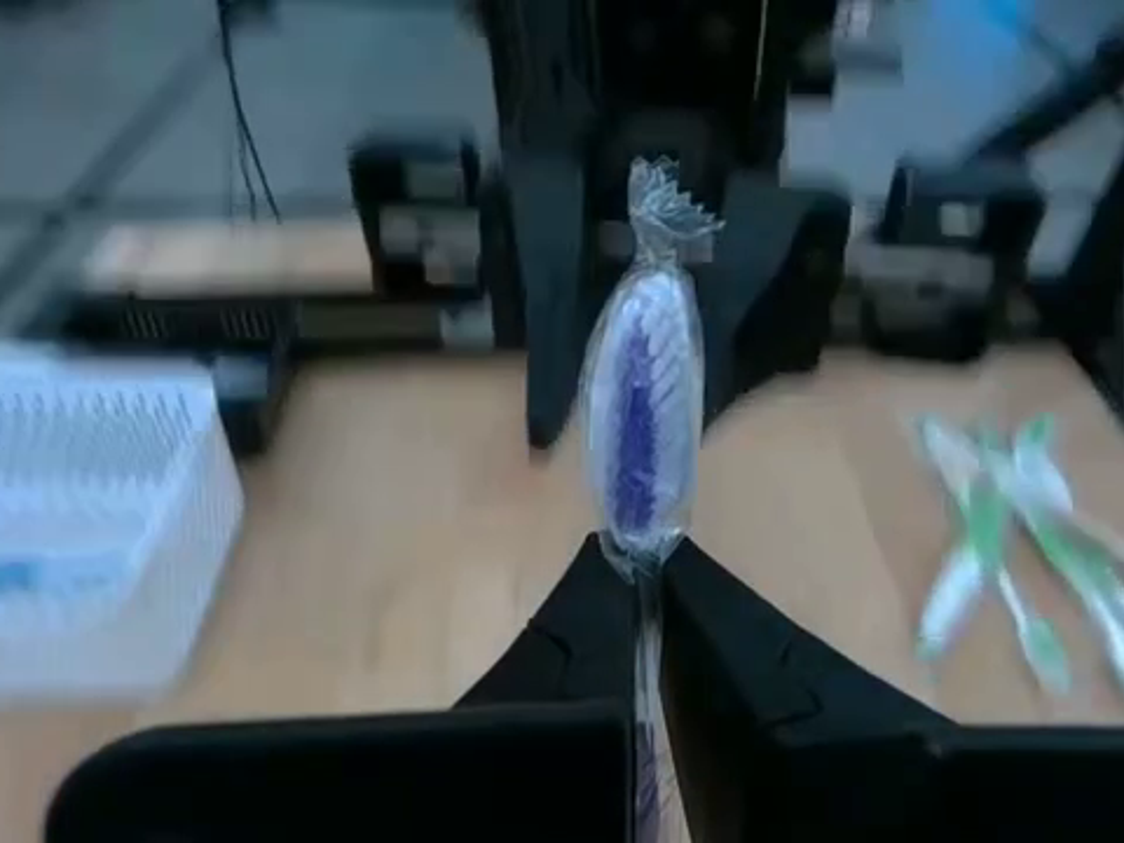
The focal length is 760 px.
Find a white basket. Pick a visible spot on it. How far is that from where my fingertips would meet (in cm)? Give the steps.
Where the fingertips would meet: pixel (643, 561), depth: about 11.0 cm
White basket: pixel (33, 499), depth: about 42.9 cm
Ahead = object depth - fingertip depth = 42.9 - 11.0 = 31.9 cm
Right of the fingertips: about -31.8 cm
Down from the fingertips: about 2.2 cm
Distance = sqrt(ahead^2 + right^2 + down^2) = sqrt(31.9^2 + (-31.8)^2 + 2.2^2) = 45.1 cm
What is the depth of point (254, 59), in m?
2.97
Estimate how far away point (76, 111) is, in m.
2.72
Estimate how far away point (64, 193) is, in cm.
233.0
